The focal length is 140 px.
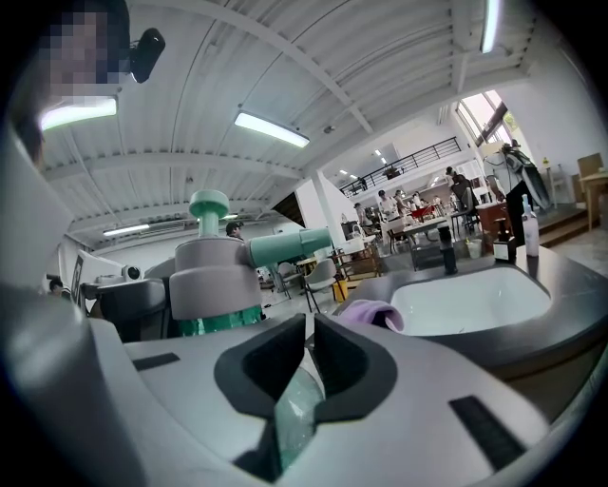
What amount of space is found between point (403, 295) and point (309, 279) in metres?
1.518

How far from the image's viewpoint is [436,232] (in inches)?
83.70

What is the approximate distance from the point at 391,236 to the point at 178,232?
5.920m

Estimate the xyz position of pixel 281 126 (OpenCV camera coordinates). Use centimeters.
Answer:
(-32.8, -153.2, 157.9)

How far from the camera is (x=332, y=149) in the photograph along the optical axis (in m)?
2.825

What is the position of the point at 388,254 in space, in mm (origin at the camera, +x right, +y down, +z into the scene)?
(1756, 245, 2850)

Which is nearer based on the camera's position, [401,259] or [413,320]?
[413,320]

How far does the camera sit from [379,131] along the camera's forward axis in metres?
2.162

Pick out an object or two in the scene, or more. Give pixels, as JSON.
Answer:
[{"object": "grey collar", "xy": [214, 284]}, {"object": "mint nozzle", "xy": [286, 248]}]

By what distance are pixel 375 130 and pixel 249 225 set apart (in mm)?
4510

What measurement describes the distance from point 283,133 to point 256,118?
1.567ft

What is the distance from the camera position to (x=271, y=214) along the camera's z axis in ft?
17.285

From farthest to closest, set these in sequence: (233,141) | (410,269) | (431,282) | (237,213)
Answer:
(237,213) → (410,269) → (233,141) → (431,282)

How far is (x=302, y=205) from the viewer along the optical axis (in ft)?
13.286

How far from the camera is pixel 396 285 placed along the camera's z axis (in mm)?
512

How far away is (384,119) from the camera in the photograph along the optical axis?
2.015m

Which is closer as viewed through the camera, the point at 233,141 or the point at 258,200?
the point at 233,141

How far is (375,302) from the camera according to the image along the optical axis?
1.216 ft
